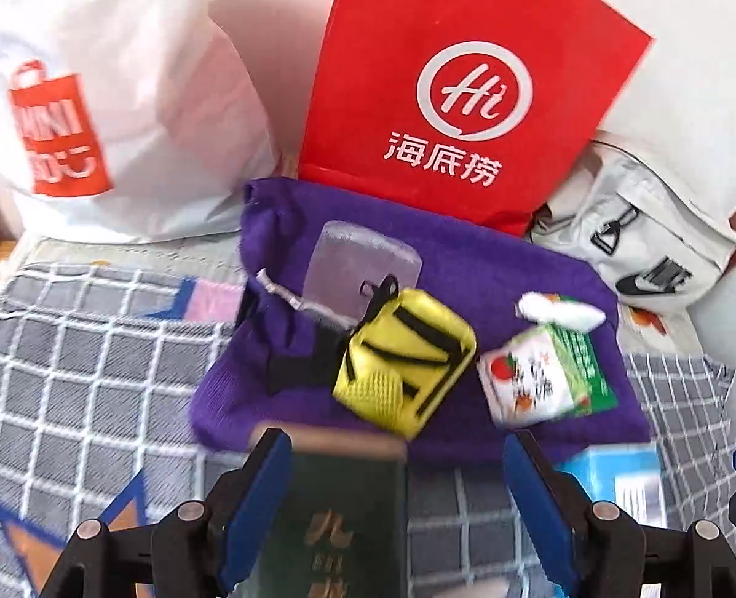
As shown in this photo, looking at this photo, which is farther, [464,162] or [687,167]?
[687,167]

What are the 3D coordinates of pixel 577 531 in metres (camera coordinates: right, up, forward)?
(0.043, -0.048, 0.059)

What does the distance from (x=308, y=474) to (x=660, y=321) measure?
1.690 feet

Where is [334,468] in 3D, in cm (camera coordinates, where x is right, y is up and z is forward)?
(-1.7, -7.7, 16.1)

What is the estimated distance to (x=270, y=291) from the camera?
0.782 ft

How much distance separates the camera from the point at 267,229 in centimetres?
26.8

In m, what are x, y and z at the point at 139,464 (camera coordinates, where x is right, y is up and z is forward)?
(-0.142, -0.095, 0.184)

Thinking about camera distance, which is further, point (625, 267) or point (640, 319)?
point (640, 319)

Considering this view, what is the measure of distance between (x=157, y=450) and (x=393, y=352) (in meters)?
0.166

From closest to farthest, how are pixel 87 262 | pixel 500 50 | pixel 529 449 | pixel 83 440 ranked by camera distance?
pixel 529 449 → pixel 83 440 → pixel 500 50 → pixel 87 262

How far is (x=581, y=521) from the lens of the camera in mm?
62

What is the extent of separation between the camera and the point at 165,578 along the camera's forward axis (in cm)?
4.9

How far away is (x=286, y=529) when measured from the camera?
13.9 cm

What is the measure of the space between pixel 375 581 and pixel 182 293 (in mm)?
228

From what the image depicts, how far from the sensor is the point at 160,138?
0.586ft

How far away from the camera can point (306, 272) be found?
0.963 ft

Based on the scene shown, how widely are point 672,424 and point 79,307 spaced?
1.944 ft

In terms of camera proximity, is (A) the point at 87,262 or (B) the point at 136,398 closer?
(B) the point at 136,398

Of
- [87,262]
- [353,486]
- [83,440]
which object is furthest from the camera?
[87,262]

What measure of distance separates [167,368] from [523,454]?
0.723ft

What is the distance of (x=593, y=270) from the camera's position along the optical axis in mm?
354

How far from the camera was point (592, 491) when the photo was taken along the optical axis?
7.45 inches

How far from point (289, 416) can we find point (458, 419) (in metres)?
0.120
